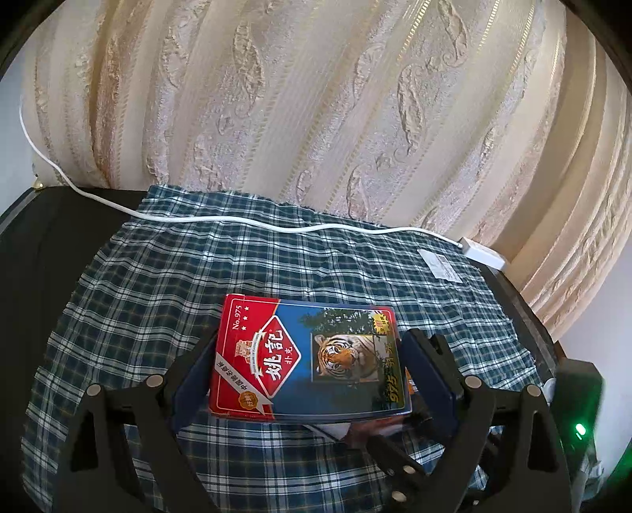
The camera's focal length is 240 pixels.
(1) In three-dimensional space, how far apart are pixel (262,351) and pixel (189,107)?
1) 20.4 cm 2) 12.1 cm 3) 34.3 cm 4) 57.7 cm
Solution: 3
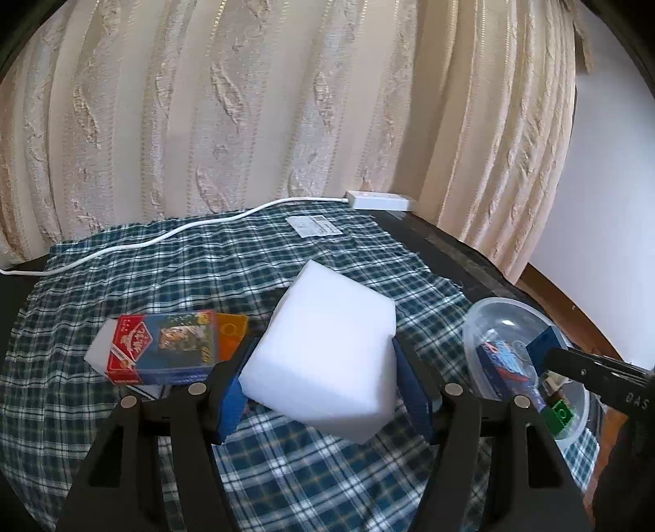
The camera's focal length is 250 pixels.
(2) In three-dimensional space, how far apart are pixel (126,330) and pixel (348,411)?
1) 34.4 cm 2) 17.6 cm
Solution: 2
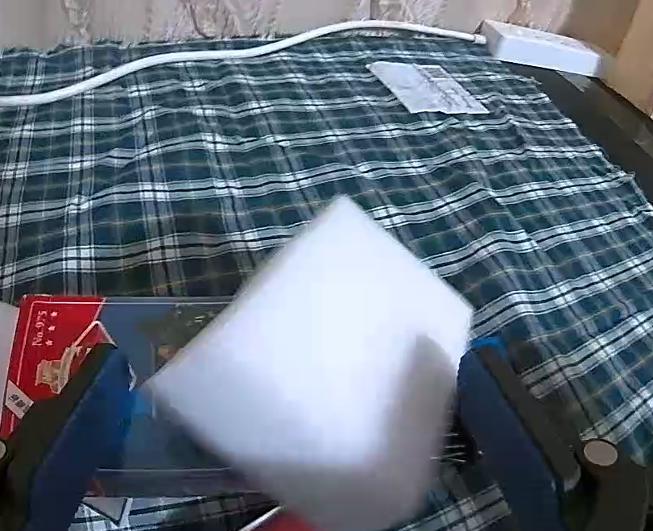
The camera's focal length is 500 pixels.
(3) In three-dimensional space, how far apart are pixel (361,58) and pixel (210,347)?
1) 16.2 cm 2) 11.0 cm 3) 35.3 cm 4) 23.9 cm
Solution: 3
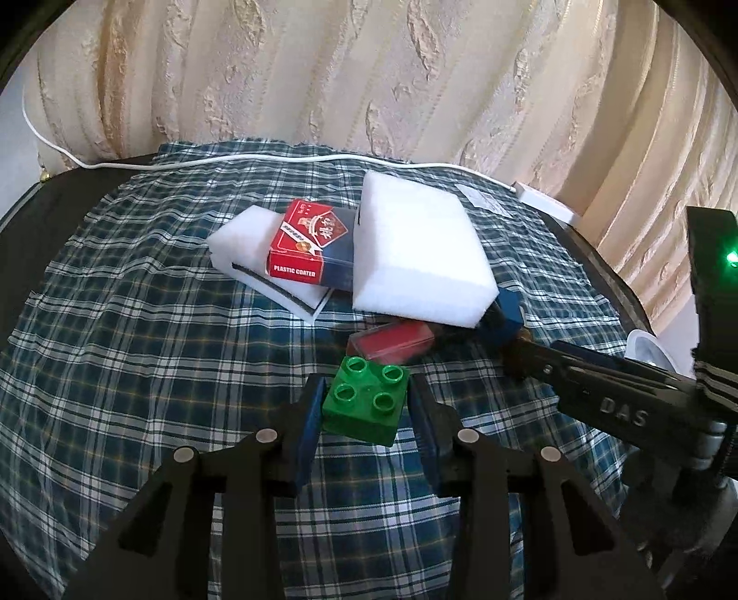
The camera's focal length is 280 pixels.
(4) In three-dimensional space, how far apart are pixel (354,444) and pixel (127,297)?
1) 17.0 cm 2) 11.4 cm
Solution: 1
